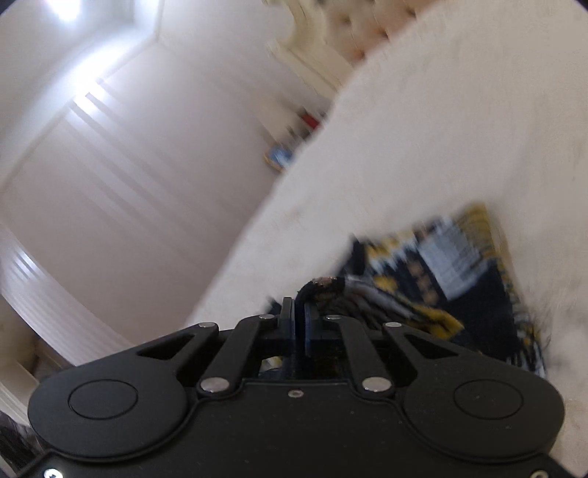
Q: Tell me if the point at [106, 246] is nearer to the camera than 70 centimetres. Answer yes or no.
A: no
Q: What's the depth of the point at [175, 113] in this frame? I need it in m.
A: 1.312 metres
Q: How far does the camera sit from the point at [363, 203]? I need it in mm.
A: 400 millimetres
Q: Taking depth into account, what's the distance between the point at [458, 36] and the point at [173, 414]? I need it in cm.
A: 73.9 centimetres
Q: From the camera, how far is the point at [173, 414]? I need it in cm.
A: 4.4 centimetres
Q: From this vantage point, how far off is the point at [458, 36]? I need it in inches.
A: 16.1 inches
